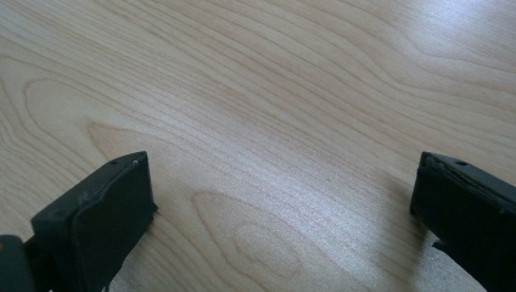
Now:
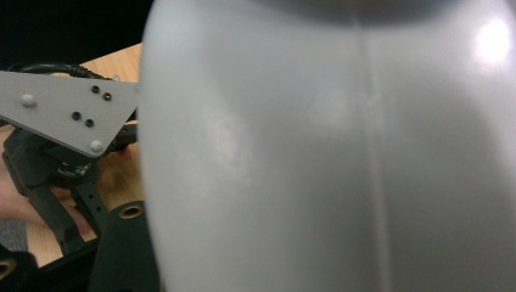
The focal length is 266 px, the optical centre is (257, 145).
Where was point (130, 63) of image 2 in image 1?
out of view
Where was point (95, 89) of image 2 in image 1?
moved
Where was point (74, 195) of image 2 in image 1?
out of view
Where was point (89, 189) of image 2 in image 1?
moved
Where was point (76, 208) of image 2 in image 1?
out of view
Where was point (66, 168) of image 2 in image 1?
out of view
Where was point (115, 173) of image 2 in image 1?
out of view
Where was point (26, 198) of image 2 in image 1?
out of view
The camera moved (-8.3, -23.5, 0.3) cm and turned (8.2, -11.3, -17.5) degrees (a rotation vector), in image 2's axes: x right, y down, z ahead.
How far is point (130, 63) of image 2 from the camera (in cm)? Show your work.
Match in image 1: out of view, so can't triangulate
Depth ≈ 36.5 cm
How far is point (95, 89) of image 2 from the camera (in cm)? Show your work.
Match in image 1: it moved, so can't triangulate
Depth ≈ 15.7 cm
